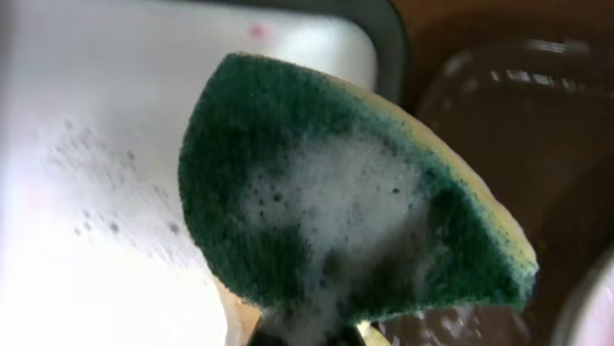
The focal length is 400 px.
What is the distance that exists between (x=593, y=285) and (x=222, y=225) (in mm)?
189

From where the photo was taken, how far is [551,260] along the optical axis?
0.184 m

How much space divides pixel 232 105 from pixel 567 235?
0.581 feet

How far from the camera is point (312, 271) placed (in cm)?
7.6

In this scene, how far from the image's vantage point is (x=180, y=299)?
179mm

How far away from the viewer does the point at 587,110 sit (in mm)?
182

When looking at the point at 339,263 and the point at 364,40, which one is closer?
the point at 339,263

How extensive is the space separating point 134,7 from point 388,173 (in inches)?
5.99

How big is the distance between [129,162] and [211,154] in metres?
0.112

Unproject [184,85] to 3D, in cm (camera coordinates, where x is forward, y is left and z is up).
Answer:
(17.4, 5.4, 3.8)

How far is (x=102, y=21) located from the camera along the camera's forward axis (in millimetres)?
174

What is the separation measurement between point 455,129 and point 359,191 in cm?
12.5

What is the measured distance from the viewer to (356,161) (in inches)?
2.99

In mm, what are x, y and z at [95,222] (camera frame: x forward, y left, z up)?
(177, 95, -22)

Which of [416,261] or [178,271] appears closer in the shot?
[416,261]

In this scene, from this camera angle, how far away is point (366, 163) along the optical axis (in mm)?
76

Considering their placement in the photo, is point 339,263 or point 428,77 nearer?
point 339,263

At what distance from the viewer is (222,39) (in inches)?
6.81

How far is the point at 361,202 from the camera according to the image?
0.248ft

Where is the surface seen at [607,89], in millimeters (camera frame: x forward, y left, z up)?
(181, -139, 39)
